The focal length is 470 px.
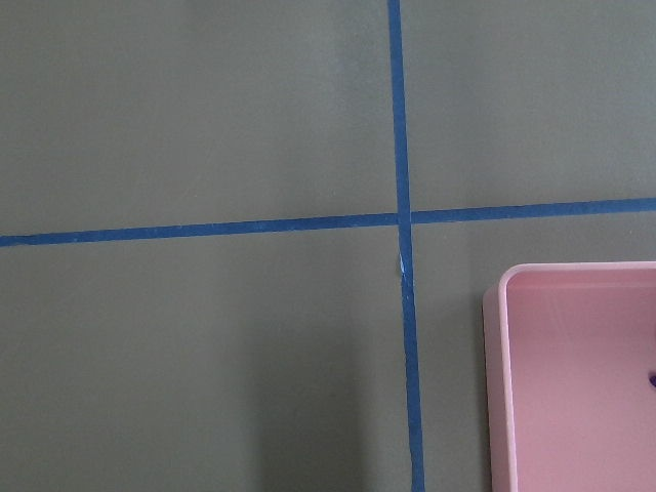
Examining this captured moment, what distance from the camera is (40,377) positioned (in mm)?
412

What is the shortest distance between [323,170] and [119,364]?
0.239 metres

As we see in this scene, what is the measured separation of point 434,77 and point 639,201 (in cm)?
18.7

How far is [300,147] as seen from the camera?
0.404 metres

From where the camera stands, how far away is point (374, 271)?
15.14 inches

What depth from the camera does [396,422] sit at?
1.212 feet

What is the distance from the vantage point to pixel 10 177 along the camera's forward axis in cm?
43.7

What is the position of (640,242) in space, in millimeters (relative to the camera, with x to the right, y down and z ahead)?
(237, -2, 360)

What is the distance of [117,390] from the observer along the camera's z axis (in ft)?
1.317

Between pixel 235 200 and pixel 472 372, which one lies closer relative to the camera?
pixel 472 372

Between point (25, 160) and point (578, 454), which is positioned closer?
point (578, 454)

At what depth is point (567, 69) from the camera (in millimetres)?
382

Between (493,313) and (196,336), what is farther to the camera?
(196,336)

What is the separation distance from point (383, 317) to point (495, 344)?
0.101 metres

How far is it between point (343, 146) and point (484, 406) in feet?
0.772

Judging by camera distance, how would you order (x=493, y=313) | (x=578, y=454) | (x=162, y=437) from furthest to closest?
(x=162, y=437) > (x=578, y=454) > (x=493, y=313)

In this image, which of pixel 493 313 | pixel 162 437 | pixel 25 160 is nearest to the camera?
pixel 493 313

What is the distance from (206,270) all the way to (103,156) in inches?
5.67

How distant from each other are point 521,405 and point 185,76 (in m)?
0.392

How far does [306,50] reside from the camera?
0.412 m

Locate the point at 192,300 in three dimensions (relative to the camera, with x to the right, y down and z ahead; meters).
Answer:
(-0.116, 0.048, 0.402)

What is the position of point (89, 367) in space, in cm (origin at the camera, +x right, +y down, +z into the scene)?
(-20.6, 10.6, 40.7)

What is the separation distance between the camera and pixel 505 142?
38.2cm
